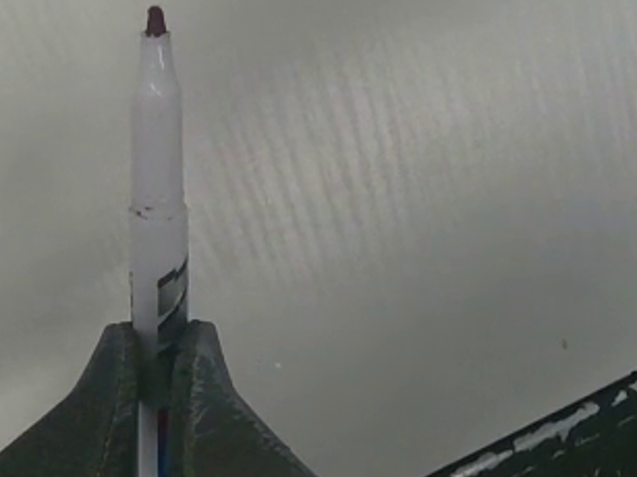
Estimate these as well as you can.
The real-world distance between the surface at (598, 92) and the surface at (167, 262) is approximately 124 millimetres.
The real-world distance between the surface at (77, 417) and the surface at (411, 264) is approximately 116 millimetres.
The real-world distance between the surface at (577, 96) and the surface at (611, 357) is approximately 74 millimetres.
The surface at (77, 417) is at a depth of 98 millimetres.
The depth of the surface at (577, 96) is 203 millimetres.
